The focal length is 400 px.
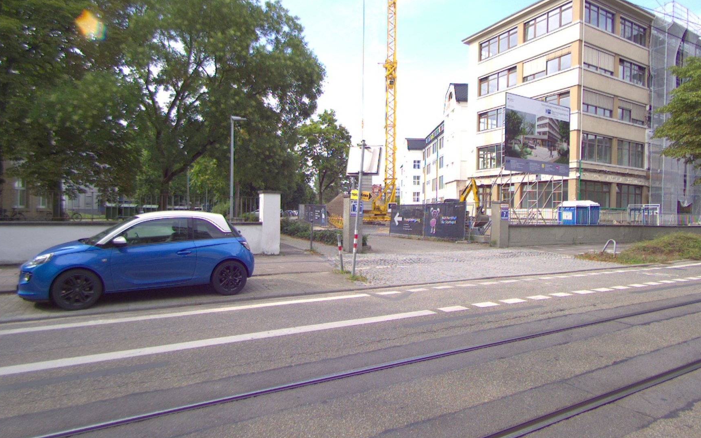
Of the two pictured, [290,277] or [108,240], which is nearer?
[108,240]

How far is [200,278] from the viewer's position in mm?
7114

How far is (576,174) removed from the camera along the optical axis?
35.3 meters

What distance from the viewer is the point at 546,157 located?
20.1m

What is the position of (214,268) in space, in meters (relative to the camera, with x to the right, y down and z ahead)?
(-2.46, 0.87, 7.26)

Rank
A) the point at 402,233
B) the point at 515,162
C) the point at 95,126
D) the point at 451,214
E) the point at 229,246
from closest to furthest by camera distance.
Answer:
the point at 229,246, the point at 95,126, the point at 515,162, the point at 451,214, the point at 402,233

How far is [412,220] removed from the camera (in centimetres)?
2346

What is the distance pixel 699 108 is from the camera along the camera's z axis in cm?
1801

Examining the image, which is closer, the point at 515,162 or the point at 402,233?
the point at 515,162

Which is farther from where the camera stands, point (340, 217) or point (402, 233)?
point (402, 233)

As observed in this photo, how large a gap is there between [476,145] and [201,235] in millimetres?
42626

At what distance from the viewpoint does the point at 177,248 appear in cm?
688

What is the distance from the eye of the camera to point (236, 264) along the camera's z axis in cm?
742

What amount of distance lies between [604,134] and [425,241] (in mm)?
29573

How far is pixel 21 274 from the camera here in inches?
236

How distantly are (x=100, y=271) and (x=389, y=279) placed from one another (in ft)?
18.3

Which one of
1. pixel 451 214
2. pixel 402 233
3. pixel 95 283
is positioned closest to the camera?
pixel 95 283

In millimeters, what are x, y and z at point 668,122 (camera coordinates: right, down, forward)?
(16640, -4860, 20639)

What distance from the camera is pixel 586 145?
43106mm

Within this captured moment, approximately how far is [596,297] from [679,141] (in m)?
17.7

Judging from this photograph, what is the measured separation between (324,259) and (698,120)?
19.5 meters

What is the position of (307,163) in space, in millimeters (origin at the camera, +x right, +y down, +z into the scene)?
(-4524, -5627, 42345)

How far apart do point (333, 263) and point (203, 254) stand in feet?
12.4
